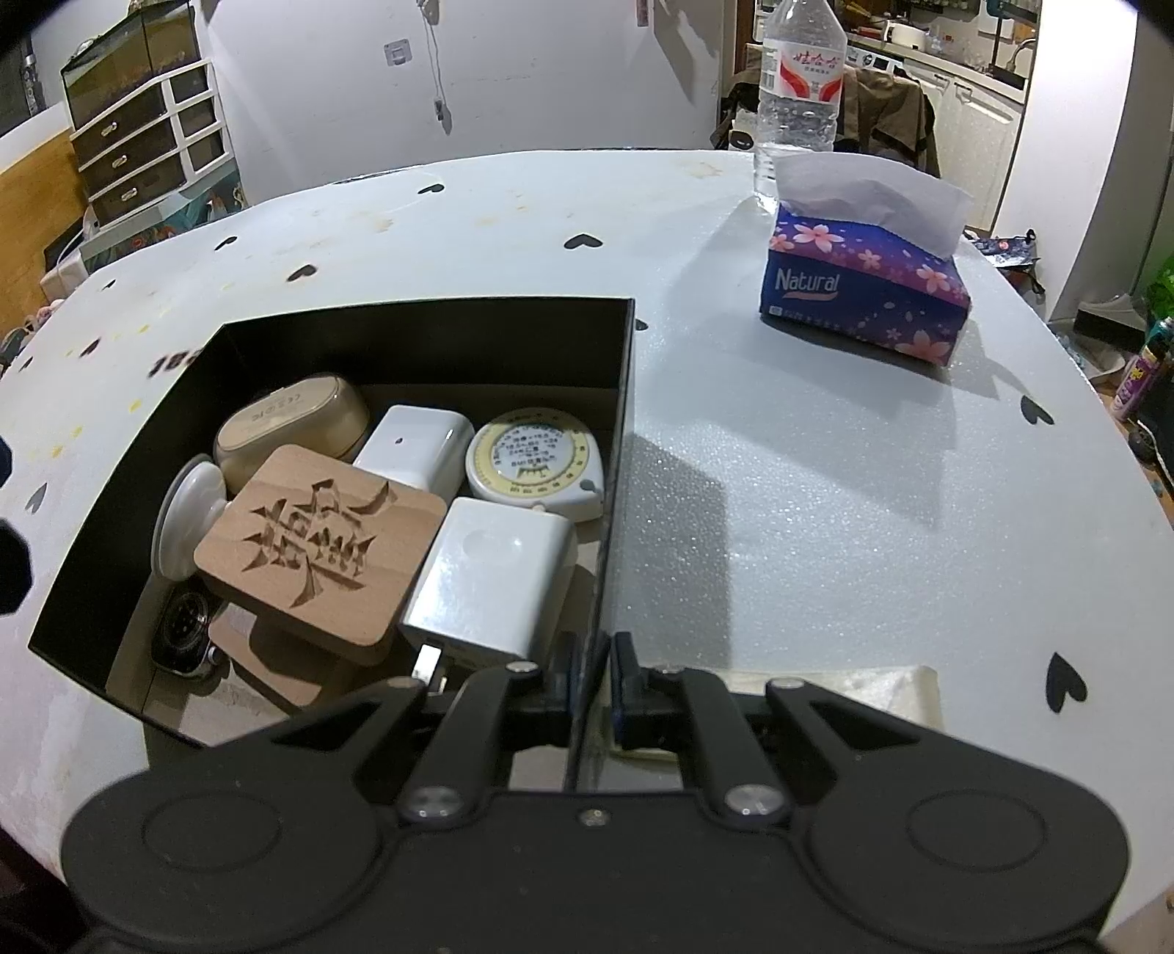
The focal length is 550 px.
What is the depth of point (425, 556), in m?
0.171
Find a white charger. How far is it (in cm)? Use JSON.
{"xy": [492, 580], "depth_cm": 16.4}
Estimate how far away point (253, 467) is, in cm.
19.4
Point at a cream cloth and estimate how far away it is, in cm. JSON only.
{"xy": [881, 690], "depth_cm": 15.3}
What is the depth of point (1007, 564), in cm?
18.9
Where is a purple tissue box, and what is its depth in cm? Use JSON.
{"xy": [866, 294], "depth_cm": 24.8}
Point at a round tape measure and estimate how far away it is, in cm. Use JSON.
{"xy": [536, 463], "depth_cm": 20.5}
